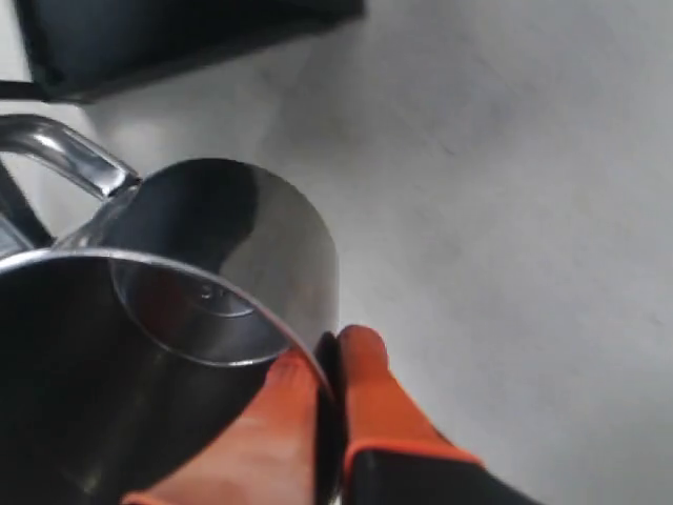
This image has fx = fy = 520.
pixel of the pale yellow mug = not in frame
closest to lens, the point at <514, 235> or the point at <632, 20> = the point at <632, 20>
